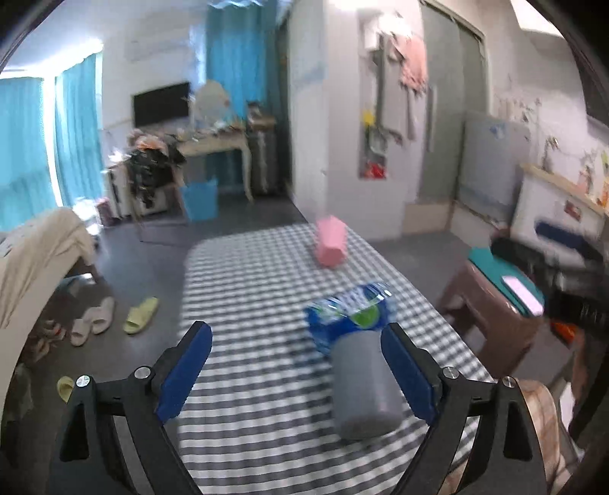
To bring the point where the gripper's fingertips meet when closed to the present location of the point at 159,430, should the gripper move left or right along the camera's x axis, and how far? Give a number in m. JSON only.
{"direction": "left", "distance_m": 0.037}

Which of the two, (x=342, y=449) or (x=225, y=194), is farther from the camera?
(x=225, y=194)

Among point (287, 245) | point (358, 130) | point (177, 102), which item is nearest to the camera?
point (287, 245)

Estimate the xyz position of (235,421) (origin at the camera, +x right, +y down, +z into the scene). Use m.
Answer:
(-0.065, 0.173, 0.204)

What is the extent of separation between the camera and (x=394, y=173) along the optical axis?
1.36 meters

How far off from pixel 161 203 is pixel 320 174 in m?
1.77

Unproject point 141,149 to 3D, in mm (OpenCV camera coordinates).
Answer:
(-1085, -776, 1243)

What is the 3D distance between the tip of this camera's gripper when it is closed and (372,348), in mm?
118

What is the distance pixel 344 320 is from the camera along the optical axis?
0.25m

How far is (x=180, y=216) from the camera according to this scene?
2038 millimetres

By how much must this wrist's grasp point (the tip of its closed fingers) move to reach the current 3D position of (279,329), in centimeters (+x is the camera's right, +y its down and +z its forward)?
(-2.2, 6.1, 18.8)

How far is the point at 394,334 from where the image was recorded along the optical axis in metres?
0.10

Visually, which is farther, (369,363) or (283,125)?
(283,125)

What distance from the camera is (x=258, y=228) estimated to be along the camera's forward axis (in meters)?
1.77

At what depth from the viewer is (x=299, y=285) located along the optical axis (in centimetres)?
40.0

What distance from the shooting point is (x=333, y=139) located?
3.746ft

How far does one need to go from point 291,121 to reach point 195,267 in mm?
1921

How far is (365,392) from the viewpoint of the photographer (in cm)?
17.3

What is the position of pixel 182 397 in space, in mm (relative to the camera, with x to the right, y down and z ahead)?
(-43, 52, 71)

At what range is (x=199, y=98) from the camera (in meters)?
1.90

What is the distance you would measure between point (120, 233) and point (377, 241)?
232.4 cm

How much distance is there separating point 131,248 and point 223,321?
174.7 cm

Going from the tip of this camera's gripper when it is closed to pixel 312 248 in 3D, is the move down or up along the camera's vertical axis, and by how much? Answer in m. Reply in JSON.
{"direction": "up", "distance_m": 0.061}

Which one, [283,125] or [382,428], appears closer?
[382,428]

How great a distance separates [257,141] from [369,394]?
7.556 ft

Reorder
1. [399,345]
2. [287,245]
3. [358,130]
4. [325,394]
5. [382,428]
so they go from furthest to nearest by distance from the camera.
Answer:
1. [358,130]
2. [287,245]
3. [325,394]
4. [382,428]
5. [399,345]

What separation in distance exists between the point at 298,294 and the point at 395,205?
135.1cm
